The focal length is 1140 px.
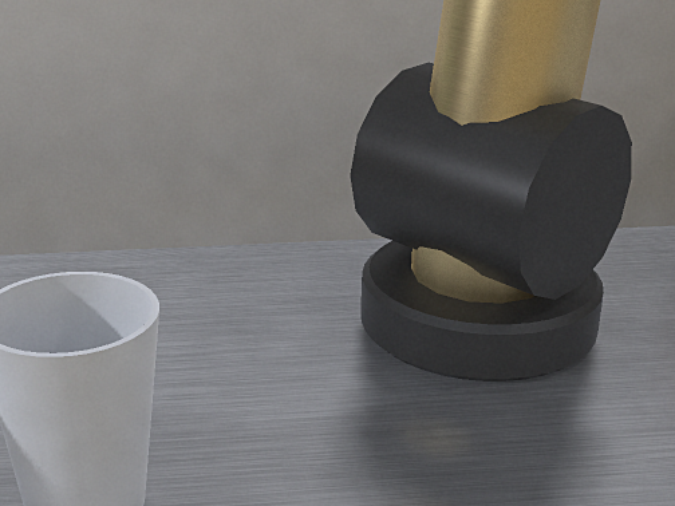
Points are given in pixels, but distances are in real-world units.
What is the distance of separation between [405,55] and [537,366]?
13.81 inches

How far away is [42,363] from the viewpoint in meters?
0.439

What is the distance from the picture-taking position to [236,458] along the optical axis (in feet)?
1.796

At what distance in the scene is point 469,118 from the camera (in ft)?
1.952

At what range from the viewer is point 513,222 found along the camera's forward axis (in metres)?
0.571

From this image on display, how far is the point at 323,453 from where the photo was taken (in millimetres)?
553

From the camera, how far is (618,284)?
2.401ft

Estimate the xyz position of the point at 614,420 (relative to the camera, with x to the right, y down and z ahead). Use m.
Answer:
(0.141, 0.086, 0.586)

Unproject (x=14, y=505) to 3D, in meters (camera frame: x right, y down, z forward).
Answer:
(-0.147, 0.115, 0.509)

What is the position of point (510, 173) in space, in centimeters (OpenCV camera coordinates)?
(8.6, -3.9, 57.2)

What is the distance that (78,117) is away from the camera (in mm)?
869

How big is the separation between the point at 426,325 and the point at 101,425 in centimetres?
21.1

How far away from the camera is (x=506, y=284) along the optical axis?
0.610 meters

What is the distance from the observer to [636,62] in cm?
92.0
